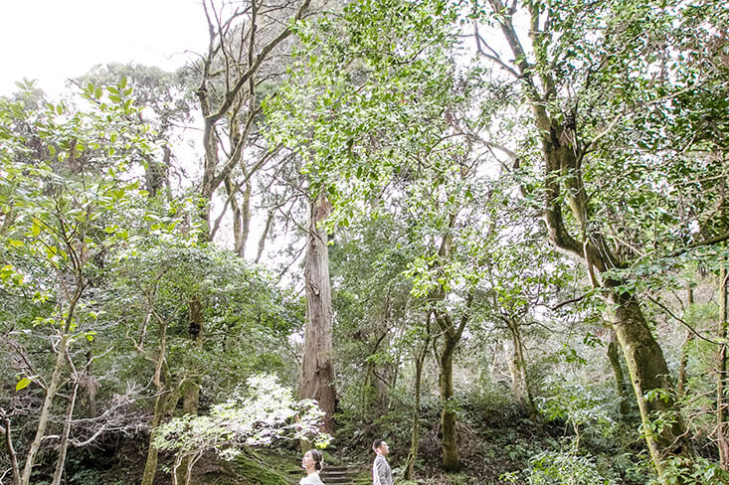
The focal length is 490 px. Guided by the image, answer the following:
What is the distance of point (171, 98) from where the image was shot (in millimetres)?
14545

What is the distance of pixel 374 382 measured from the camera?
13.0m

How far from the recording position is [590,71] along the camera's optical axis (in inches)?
180

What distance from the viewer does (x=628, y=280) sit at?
3356mm

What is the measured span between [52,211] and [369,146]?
13.1 feet

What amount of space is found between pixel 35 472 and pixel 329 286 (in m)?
7.99

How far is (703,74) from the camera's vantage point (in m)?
4.05

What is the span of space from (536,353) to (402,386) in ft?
14.2

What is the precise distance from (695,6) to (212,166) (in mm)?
8969

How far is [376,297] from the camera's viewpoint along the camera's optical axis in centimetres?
1147

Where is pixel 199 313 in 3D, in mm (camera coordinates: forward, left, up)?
(7803, 2764, -1199)

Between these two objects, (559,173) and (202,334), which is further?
(202,334)

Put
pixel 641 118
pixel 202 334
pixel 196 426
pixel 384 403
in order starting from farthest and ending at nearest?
pixel 384 403 → pixel 202 334 → pixel 196 426 → pixel 641 118

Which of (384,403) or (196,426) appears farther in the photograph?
(384,403)

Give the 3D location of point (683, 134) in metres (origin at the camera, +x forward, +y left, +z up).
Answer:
(4.06, -2.40, 0.78)

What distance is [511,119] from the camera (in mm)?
6586

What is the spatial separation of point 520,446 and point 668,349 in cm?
566

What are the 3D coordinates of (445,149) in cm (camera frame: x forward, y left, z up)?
(635, -96, 111)

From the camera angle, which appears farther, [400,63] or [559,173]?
[400,63]

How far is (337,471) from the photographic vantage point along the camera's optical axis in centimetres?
1075

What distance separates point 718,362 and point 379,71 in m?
4.10

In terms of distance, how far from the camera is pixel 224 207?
1034 cm

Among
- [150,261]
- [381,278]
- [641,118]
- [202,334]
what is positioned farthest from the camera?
[381,278]
